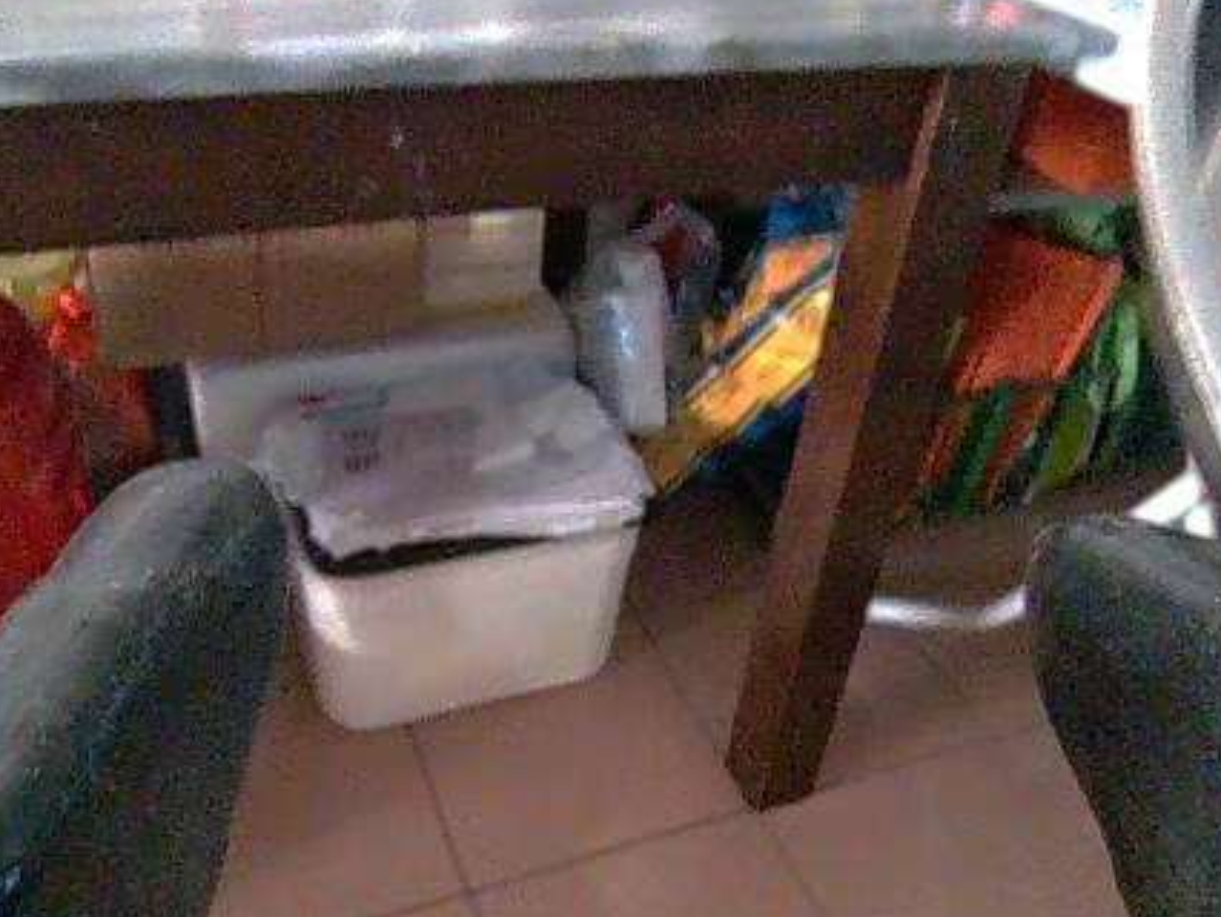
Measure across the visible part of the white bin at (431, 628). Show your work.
True span ≈ 28.7 cm
Edges: (301, 632), (613, 624)
Apparent span = √((613 − 301)² + (632 − 624)²) = 312 px
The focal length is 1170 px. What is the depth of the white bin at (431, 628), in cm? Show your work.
Distance = focal length × true span / apparent span = 1170 × 28.7 / 312 = 107.6 cm
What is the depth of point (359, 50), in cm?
48.8
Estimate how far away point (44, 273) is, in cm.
98.2
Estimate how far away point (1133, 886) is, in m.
0.086
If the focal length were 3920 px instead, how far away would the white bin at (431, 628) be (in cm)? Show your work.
Distance = focal length × true span / apparent span = 3920 × 28.7 / 312 = 360.6 cm
